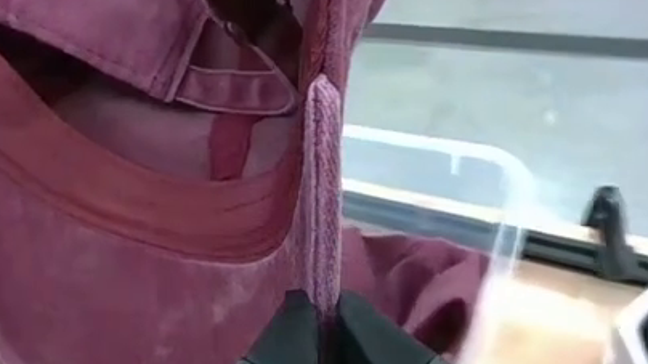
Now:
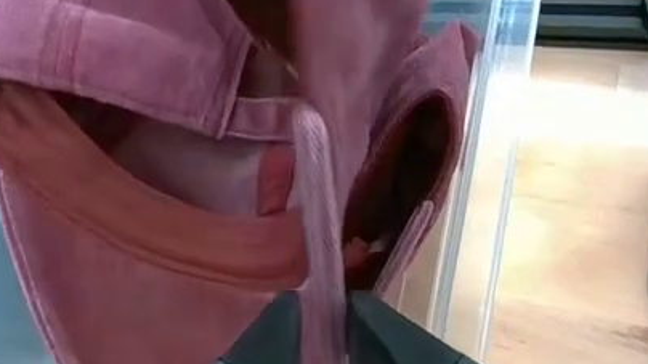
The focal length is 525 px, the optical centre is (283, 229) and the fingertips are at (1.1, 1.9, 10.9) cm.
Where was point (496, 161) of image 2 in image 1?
[491, 333]
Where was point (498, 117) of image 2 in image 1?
[492, 303]
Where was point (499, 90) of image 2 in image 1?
[494, 285]
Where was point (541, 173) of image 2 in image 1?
[523, 347]
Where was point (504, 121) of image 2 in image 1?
[496, 306]
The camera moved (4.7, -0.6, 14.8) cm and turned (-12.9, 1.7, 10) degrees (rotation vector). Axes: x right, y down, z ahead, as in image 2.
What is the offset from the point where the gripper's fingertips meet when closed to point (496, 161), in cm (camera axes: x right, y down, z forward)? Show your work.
Same point in image 1: (491, 333)
Lens distortion: small, but the parallax is too slight for a reliable depth
Depth ≈ 14.4 cm
Right of the camera = (x − centre x) × depth / focal length = (496 − 283) × 14.4 / 525 = 5.8 cm
Down from the camera = (y − centre y) × depth / focal length = (161 − 229) × 14.4 / 525 = -1.9 cm
Offset = (right, down, depth) − fingertips = (5.8, -1.9, 14.4) − (1.1, 1.9, 10.9) = (4.7, -3.8, 3.5) cm
Would the fingertips close on that exact spot? no
